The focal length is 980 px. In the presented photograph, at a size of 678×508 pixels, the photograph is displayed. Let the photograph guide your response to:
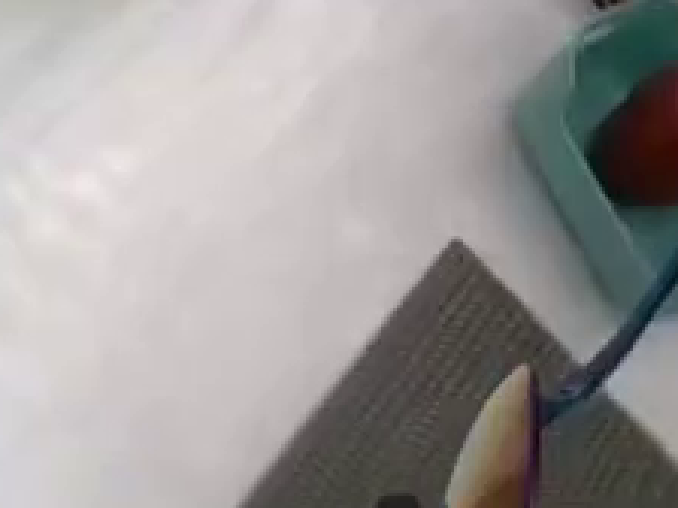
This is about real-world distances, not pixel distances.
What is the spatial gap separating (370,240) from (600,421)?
0.15 meters

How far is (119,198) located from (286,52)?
11.3cm

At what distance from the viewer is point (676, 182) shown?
49.2 cm

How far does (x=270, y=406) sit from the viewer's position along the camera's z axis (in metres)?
0.40

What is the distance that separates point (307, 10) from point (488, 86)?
0.10 meters

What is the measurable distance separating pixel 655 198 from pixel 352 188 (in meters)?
0.16

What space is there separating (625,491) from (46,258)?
11.51 inches

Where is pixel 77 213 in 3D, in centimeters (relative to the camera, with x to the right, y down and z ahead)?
(-10.3, -1.5, 39.3)

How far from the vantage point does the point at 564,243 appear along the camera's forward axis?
1.662ft

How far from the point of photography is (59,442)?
0.36 m

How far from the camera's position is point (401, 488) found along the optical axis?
41.6cm

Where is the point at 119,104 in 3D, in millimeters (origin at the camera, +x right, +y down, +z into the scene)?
(-91, -61, 417)

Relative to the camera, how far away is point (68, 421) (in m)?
0.36

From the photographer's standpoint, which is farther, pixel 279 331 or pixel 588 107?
pixel 588 107

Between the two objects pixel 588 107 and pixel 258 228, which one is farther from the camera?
pixel 588 107

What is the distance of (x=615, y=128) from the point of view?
502 millimetres

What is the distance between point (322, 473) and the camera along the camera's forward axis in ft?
1.32

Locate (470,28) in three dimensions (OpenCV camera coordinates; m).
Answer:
(0.069, -0.116, 0.526)

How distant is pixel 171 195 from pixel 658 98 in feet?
0.79

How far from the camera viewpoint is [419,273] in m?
0.46
